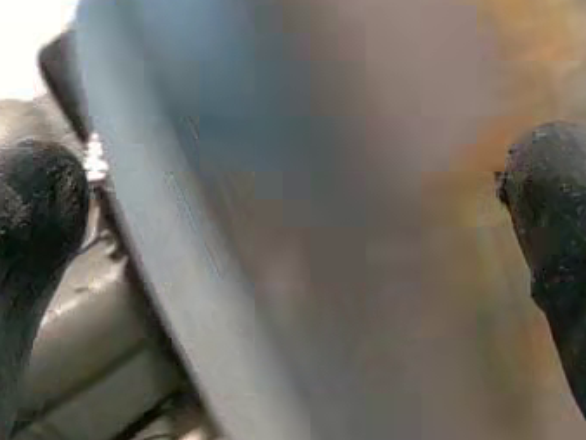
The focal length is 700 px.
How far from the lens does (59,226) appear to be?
0.311 feet

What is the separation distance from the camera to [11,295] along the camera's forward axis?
3.28 inches

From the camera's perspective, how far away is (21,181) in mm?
82

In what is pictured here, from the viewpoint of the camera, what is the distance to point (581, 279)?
0.080 m

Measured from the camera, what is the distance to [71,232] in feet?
0.330
